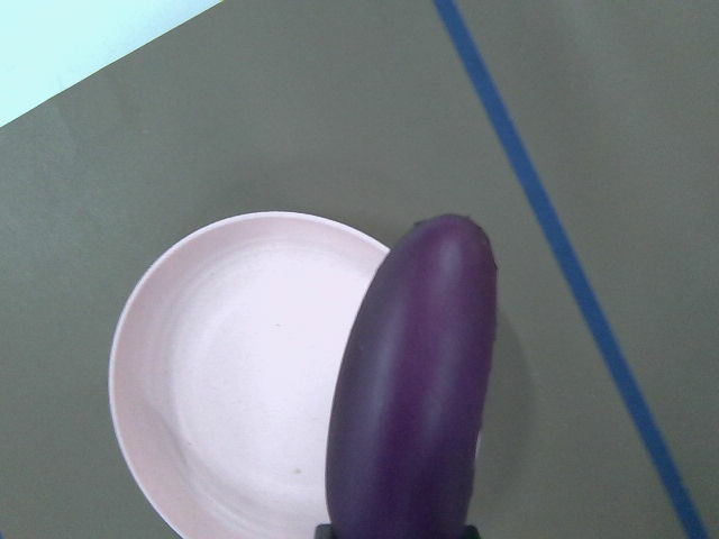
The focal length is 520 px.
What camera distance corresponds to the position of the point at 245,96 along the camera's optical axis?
285mm

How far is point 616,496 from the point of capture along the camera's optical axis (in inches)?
10.70

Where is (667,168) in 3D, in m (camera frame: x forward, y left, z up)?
(0.255, -0.151, 0.050)

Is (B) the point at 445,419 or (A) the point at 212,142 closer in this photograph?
(B) the point at 445,419

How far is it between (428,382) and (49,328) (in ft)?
0.927

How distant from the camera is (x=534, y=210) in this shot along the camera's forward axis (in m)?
0.266

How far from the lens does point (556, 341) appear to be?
0.885ft

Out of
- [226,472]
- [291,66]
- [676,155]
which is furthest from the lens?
[226,472]

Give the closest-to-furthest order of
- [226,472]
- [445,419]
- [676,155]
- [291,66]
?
[445,419] < [676,155] < [291,66] < [226,472]

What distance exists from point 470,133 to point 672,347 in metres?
0.149

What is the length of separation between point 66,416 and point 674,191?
1.192 feet

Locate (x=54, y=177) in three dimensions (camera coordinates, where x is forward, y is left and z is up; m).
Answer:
(0.307, 0.180, 0.055)

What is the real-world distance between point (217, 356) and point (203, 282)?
4.4 cm

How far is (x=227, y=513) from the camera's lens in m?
0.298

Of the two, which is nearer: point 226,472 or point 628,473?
point 628,473

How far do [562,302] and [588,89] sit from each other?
10.7 cm

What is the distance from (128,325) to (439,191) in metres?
0.185

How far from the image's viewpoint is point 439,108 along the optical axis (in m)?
0.270

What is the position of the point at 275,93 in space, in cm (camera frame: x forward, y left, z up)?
(28.2, 4.5, 9.6)

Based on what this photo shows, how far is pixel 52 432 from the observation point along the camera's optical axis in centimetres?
32.2

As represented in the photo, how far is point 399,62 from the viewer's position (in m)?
0.271

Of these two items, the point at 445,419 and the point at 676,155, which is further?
the point at 676,155

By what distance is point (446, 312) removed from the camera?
124 mm
